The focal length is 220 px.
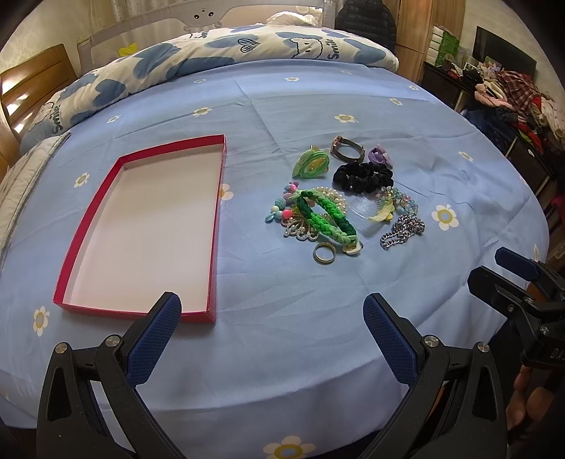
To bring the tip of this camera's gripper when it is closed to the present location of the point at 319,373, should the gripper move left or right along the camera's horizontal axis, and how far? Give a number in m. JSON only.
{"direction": "right", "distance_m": 0.038}

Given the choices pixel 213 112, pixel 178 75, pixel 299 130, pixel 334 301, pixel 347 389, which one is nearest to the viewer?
pixel 347 389

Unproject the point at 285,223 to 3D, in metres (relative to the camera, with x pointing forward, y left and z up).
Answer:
(0.244, -0.014, 0.010)

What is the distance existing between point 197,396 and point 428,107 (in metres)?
0.950

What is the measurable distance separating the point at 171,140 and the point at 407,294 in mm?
454

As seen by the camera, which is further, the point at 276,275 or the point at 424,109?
the point at 424,109

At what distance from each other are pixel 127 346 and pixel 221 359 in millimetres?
115

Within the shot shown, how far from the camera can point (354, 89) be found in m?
0.555

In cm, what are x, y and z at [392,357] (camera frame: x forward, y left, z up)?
(7.3, -5.2, -5.4)

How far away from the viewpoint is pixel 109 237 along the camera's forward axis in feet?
0.778

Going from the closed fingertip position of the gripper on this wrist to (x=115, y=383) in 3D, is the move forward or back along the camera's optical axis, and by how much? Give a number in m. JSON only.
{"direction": "back", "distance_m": 0.089}

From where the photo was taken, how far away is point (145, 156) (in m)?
0.328

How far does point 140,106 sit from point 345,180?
0.664m

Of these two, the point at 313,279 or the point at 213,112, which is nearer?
the point at 313,279

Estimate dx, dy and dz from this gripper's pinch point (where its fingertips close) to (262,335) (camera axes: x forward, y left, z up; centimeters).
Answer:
(4.0, 0.8, -5.2)

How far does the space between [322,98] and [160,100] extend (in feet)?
1.574

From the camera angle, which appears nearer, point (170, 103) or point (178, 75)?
point (170, 103)

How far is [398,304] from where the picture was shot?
17.8cm

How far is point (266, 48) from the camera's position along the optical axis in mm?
657

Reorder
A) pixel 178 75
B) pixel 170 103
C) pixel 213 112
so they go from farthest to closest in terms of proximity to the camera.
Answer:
1. pixel 178 75
2. pixel 170 103
3. pixel 213 112

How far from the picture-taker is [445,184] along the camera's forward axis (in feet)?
0.949

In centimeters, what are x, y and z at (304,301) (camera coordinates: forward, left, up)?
(18.9, -2.9, -6.2)

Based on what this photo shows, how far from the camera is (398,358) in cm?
6.8

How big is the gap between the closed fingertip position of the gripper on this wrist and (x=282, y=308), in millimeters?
64

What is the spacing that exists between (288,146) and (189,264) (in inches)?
9.70

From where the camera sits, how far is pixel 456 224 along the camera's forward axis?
228mm

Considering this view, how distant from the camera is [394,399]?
125mm
